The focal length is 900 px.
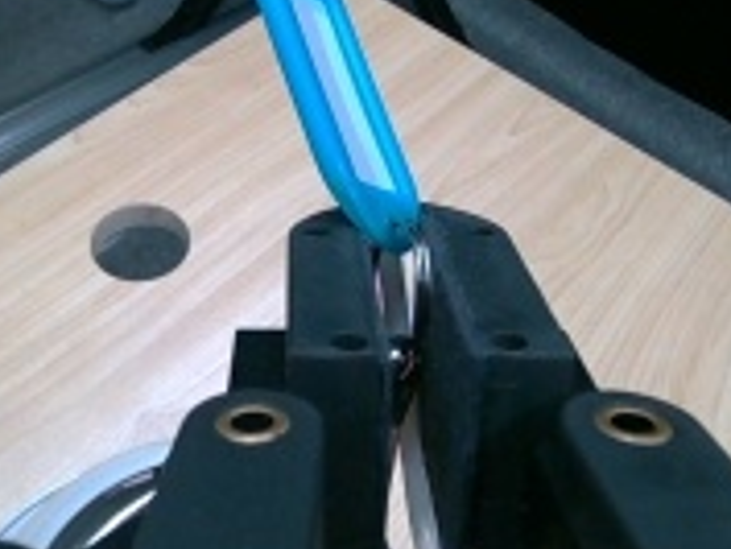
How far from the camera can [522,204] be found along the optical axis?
1.621ft

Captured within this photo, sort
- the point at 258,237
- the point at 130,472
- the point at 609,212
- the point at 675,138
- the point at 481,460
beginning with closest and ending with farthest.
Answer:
the point at 481,460, the point at 130,472, the point at 258,237, the point at 609,212, the point at 675,138

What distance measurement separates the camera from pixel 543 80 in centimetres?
155.2

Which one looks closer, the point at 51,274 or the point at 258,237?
the point at 51,274

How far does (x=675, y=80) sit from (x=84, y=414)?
1.394 metres

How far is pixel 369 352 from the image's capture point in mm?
80

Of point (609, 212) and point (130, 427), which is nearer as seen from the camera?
point (130, 427)

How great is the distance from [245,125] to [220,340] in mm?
142

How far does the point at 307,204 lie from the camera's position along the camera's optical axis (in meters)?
0.475

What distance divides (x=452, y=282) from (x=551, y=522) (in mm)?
26

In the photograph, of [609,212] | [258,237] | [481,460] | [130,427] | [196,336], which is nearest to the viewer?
[481,460]

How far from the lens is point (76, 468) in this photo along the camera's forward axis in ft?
1.223

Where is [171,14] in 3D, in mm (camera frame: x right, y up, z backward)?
(-343, 458, -1540)

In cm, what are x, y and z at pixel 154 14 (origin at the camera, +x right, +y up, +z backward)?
(-37.2, 45.8, -153.7)

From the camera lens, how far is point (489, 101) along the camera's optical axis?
0.541 meters

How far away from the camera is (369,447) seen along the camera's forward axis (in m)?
0.081

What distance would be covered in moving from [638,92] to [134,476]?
146.7cm

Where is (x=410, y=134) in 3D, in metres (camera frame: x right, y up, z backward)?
(0.025, 0.081, -0.516)

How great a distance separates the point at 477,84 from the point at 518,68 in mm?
1065

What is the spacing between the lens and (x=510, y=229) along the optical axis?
1.582 feet

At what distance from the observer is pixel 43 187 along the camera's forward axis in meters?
0.458

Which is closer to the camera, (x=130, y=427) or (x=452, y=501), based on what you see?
(x=452, y=501)

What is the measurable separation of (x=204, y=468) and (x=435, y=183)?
17.21 inches
